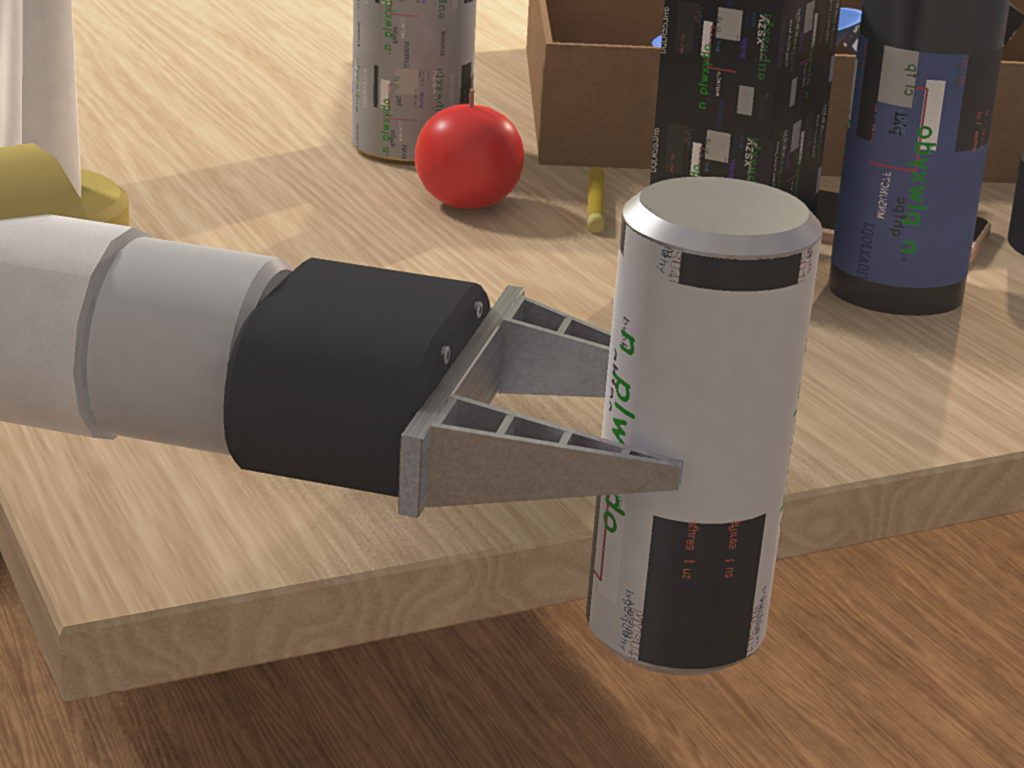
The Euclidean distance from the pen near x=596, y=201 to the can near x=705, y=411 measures 56.3 cm.
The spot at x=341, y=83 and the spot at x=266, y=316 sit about 79.8 cm from each other.
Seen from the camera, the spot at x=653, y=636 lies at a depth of 51.7 cm.
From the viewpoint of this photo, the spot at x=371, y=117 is 110.8 cm away.
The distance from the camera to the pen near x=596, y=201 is 103.7 cm.
